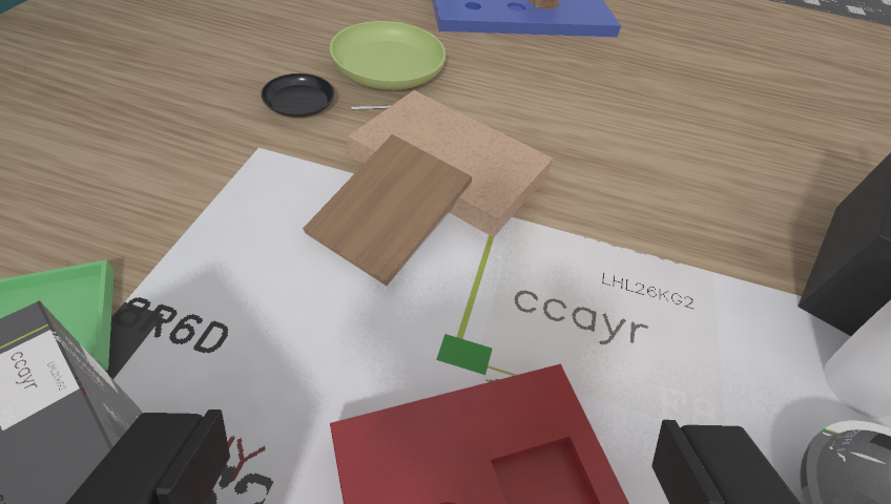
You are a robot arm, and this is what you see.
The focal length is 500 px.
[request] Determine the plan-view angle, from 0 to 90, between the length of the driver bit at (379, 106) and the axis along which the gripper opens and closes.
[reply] 13 deg.
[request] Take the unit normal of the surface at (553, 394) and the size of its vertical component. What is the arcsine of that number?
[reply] 90 deg.
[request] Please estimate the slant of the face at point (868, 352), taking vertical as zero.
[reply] 6 deg.
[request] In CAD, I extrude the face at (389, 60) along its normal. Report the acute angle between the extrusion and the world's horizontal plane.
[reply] 90 deg.
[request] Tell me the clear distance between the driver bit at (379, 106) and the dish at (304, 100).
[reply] 1.5cm.
